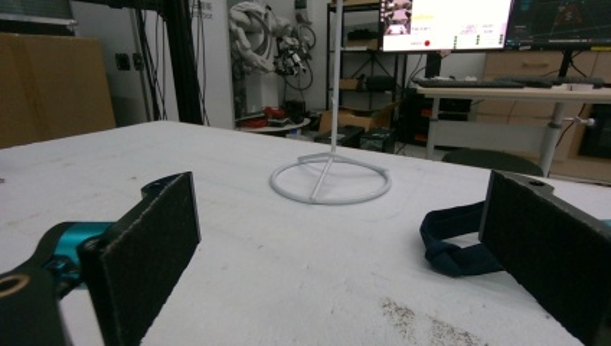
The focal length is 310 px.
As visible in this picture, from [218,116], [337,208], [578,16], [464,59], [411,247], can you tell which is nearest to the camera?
[411,247]

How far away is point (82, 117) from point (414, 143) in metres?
2.547

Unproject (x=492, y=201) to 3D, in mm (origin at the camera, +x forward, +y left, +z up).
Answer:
(92, -55, -8)

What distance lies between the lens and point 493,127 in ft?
5.478

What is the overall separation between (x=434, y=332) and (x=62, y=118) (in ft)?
6.958

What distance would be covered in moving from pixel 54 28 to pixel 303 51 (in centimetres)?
211.1

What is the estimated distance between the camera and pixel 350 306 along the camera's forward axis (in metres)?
0.180

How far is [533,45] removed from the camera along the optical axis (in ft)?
4.862

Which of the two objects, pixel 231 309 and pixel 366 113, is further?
pixel 366 113

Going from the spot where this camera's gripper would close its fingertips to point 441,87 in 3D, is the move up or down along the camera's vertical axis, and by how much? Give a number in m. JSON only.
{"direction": "up", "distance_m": 0.390}

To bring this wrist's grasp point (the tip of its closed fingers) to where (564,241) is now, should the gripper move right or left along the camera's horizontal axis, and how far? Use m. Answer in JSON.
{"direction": "right", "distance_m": 0.048}

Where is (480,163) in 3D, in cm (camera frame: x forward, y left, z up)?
(109.4, -61.6, 3.1)

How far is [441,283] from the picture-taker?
0.648 ft

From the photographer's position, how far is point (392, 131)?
6.167 feet

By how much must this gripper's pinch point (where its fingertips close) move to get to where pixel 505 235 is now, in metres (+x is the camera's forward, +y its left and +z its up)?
(-0.026, -0.047, -0.011)

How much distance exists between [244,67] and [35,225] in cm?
306.9

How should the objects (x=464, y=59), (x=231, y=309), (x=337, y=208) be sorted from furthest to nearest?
(x=464, y=59) → (x=337, y=208) → (x=231, y=309)

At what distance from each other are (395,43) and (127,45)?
1.743 metres

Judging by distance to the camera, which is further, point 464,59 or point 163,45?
point 464,59

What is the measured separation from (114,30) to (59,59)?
581mm

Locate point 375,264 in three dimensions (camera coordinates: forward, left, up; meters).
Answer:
(0.217, -0.049, -0.064)

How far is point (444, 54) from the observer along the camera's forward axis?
5.277ft

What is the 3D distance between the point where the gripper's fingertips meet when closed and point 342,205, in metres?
0.195

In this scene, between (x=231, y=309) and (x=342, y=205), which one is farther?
(x=342, y=205)

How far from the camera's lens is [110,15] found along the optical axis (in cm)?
206.9

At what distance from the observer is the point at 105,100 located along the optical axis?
1.879m

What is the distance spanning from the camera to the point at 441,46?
62.92 inches
